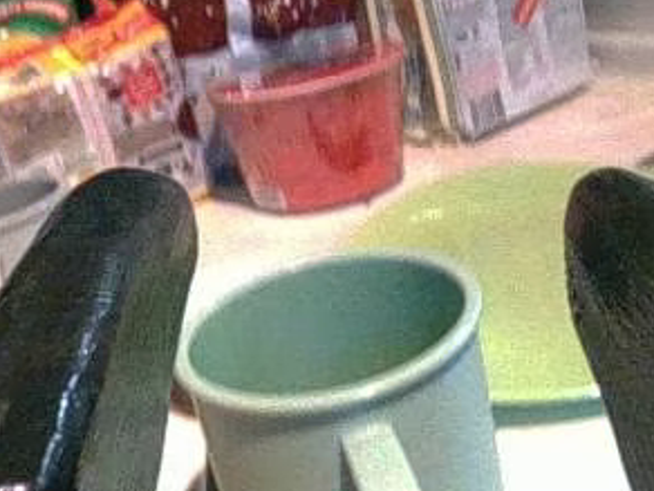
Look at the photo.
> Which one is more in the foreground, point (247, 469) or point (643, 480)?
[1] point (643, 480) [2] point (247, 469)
1
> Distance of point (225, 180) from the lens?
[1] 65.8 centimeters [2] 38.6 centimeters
1
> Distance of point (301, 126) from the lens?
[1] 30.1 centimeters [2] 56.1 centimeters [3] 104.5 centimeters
2
